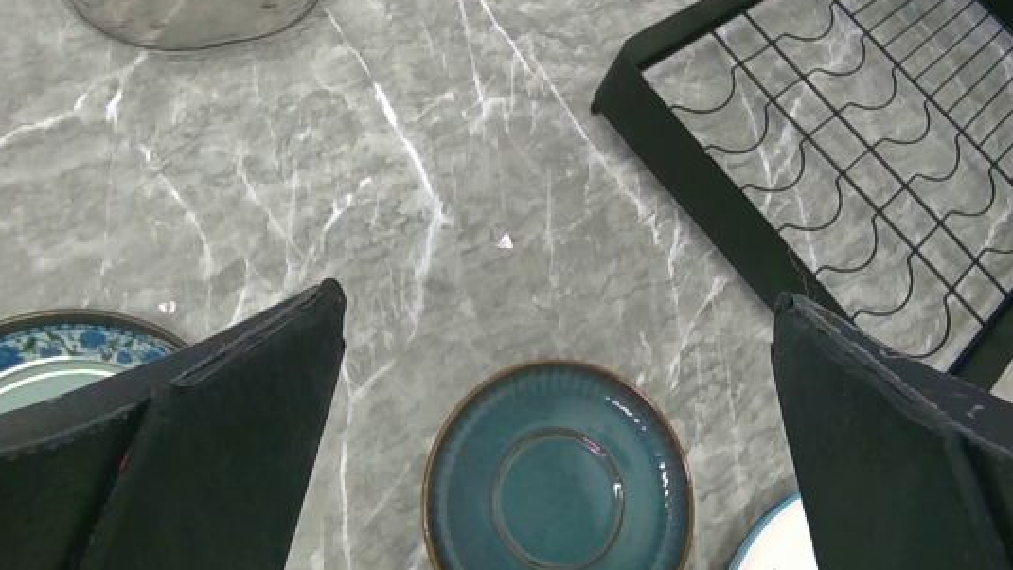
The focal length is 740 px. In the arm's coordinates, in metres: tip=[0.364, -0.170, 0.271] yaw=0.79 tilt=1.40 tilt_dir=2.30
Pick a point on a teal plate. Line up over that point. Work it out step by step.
Teal plate: at (48, 355)
Spot straight below the gripper: (412, 496)
Error right in the picture ≈ -0.170 m
Error up in the picture ≈ 0.048 m
Picture right, in the arm's axes = (cos(yaw), sin(yaw)) = (cos(0.79), sin(0.79)) = (0.704, 0.710)
Picture up, in the arm's axes = (-sin(yaw), cos(yaw)) = (-0.710, 0.704)
Move = error right × picture right + error up × picture up = -0.170 × (0.704, 0.710) + 0.048 × (-0.710, 0.704) = (-0.154, -0.087) m
Goal = tip + move = (0.364, -0.170) + (-0.154, -0.087) = (0.210, -0.257) m
Length of the move = √((-0.154)² + (-0.087)²) = 0.177 m
Lined up before the move (within 0.02 m)? 0.177 ≥ 0.02, so no
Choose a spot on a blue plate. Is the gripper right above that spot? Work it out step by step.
Blue plate: at (557, 508)
Spot straight below the gripper: (412, 496)
Error right in the picture ≈ 0.072 m
Error up in the picture ≈ -0.002 m
Picture right, in the arm's axes = (cos(yaw), sin(yaw)) = (cos(0.79), sin(0.79)) = (0.704, 0.710)
Picture up, in the arm's axes = (-sin(yaw), cos(yaw)) = (-0.710, 0.704)
Move = error right × picture right + error up × picture up = 0.072 × (0.704, 0.710) + (-0.002) × (-0.710, 0.704) = (0.052, 0.050) m
Goal = tip + move = (0.364, -0.170) + (0.052, 0.050) = (0.416, -0.120) m
Length of the move = √(0.052² + 0.050²) = 0.072 m
Lined up (within 0.02 m)? 0.072 ≥ 0.02, so no
